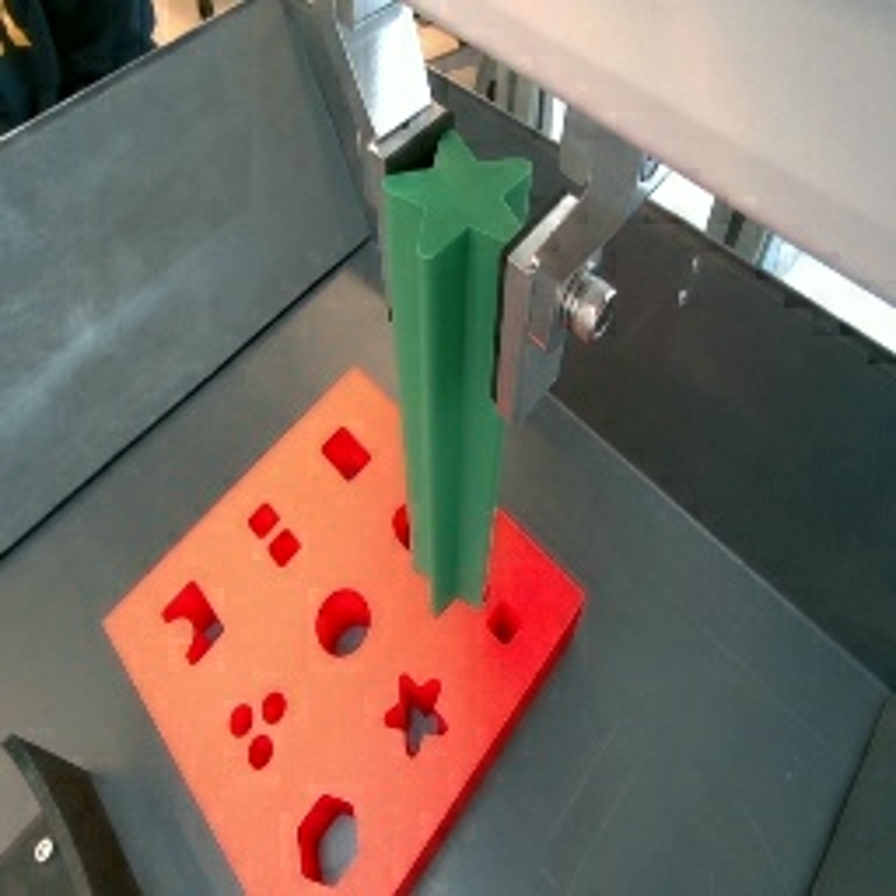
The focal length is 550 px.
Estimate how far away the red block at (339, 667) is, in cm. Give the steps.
Physical size ~ 23.0 cm
Edges: (197, 529), (468, 793)
Apparent size = sqrt((468 - 197)**2 + (793 - 529)**2) = 378 px
Depth = focal length * physical size / apparent size = 550 * 23.0 / 378 = 33.5 cm
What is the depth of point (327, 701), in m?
0.33
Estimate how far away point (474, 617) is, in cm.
35.1
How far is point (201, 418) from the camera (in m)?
0.50
